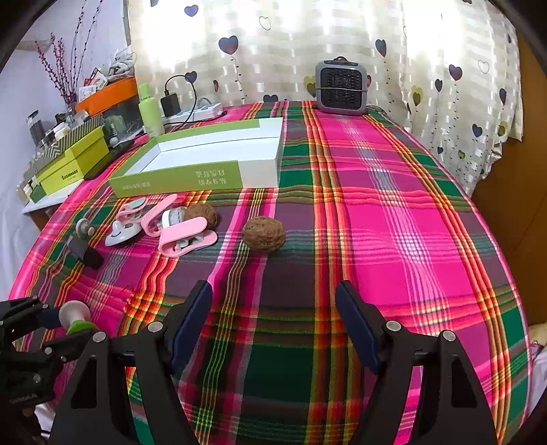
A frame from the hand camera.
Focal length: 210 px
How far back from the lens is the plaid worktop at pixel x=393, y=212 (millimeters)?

178

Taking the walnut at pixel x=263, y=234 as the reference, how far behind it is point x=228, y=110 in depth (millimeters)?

379

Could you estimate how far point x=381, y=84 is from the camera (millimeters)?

486

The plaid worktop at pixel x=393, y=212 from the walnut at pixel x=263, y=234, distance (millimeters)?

127

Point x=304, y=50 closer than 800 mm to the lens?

yes

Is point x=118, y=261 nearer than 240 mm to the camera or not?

yes

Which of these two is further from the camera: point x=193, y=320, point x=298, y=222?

point x=298, y=222

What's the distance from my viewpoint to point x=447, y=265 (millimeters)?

129

